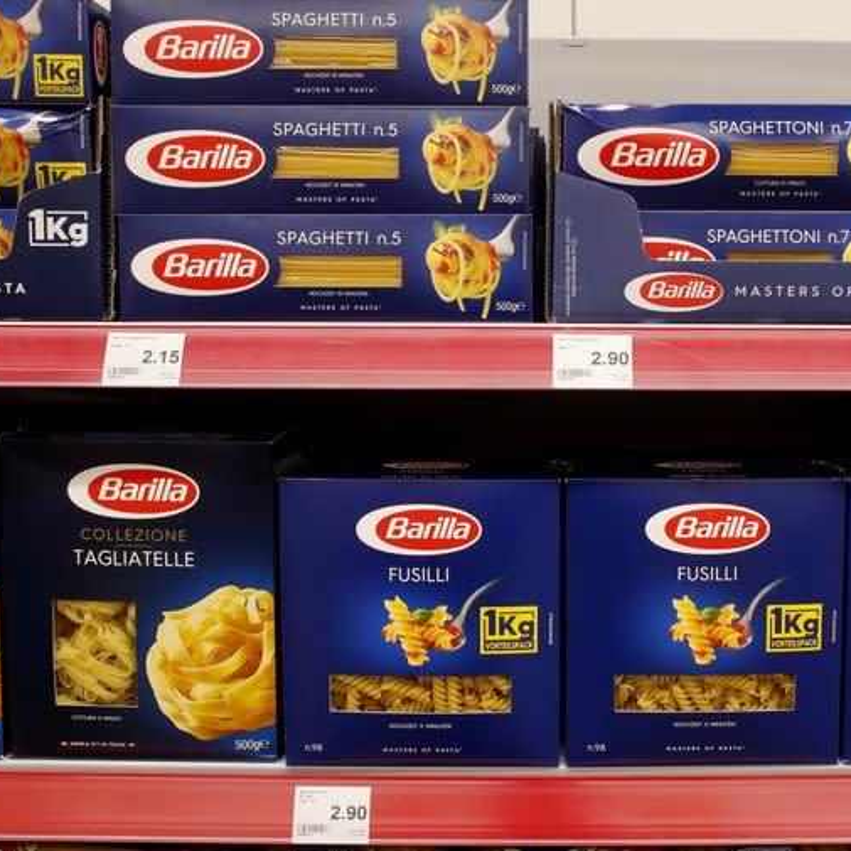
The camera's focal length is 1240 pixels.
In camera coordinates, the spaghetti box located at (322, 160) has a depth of 81 centimeters.
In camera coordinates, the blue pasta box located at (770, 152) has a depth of 80 centimeters.
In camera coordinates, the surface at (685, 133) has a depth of 80 centimeters.
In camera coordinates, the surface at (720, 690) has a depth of 80 centimeters.
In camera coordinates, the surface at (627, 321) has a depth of 79 centimeters.
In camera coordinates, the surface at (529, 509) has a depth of 78 centimeters.
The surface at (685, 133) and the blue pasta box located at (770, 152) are 6 centimeters apart.
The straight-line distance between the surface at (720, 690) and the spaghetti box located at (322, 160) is 43 centimeters.
